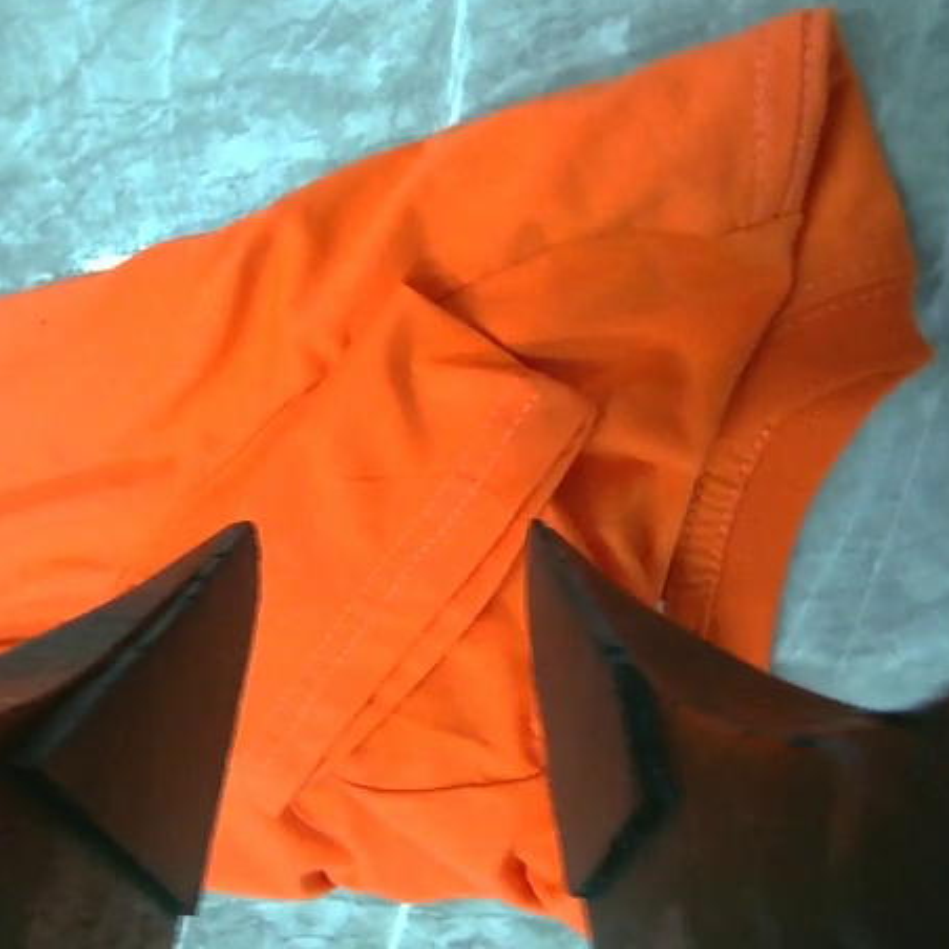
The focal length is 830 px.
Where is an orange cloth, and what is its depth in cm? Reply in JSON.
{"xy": [607, 309], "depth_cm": 19.4}
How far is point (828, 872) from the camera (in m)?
0.046
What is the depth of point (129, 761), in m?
0.087
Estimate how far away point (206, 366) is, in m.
0.230
